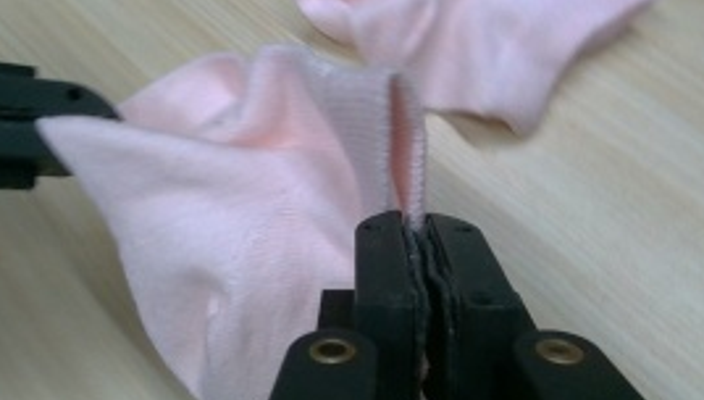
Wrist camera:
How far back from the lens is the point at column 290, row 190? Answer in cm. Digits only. 11.5
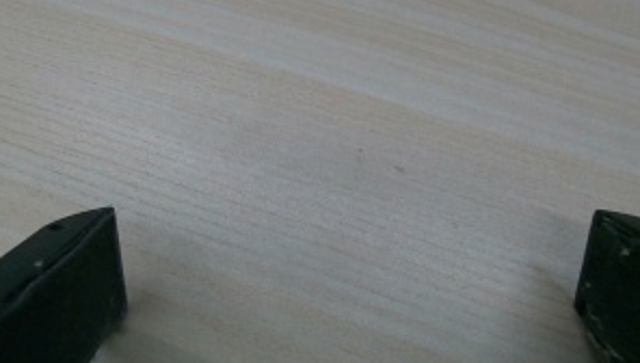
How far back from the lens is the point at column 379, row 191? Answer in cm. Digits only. 10.9
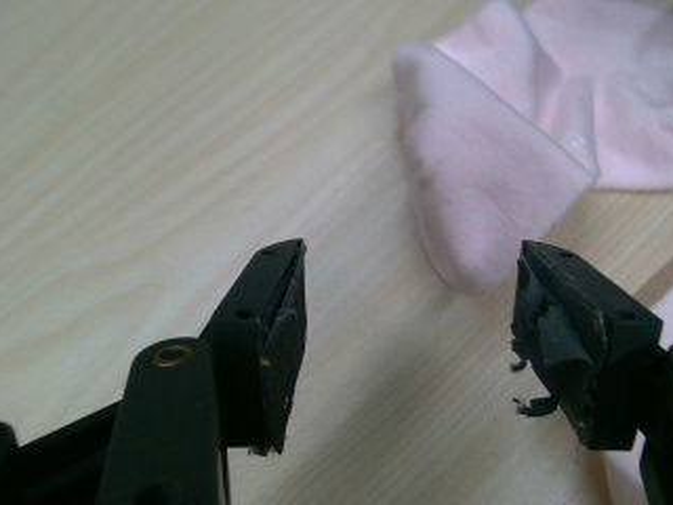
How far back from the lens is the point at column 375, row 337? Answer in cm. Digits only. 14.4
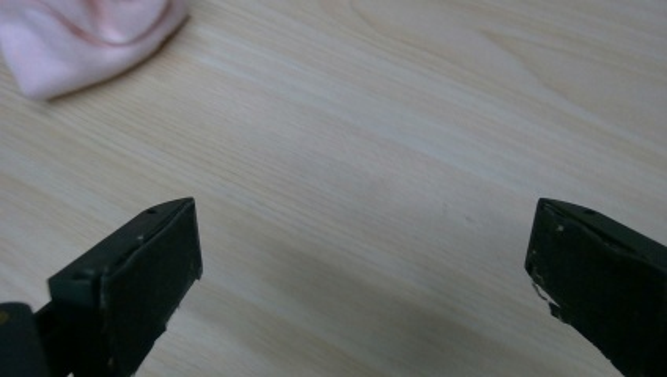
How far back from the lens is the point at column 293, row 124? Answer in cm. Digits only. 14.5
